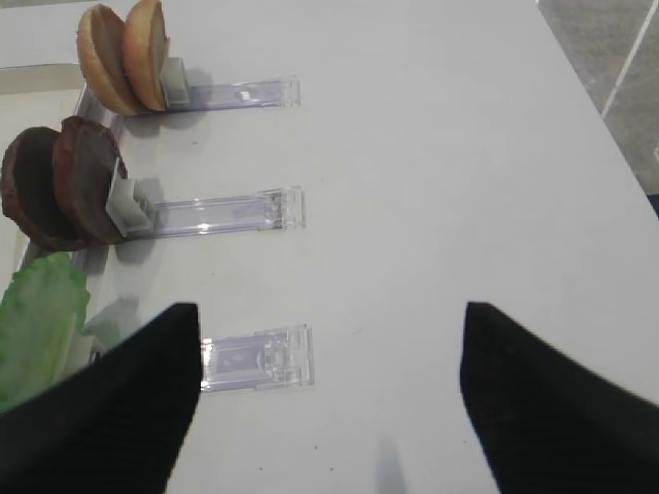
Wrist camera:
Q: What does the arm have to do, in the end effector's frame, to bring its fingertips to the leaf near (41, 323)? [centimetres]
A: left by 16.0 cm, down by 8.3 cm, forward by 13.9 cm
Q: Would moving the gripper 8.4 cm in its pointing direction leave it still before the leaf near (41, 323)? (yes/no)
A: yes
